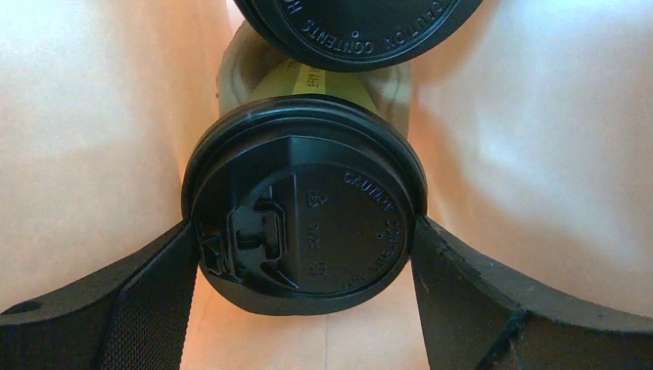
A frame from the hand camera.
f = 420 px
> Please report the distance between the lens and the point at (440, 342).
117mm.
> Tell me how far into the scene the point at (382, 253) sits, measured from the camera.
144mm.
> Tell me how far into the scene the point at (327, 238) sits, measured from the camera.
140mm.
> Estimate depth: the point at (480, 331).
91mm.
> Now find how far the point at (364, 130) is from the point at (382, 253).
42mm.
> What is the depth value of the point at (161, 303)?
104mm.
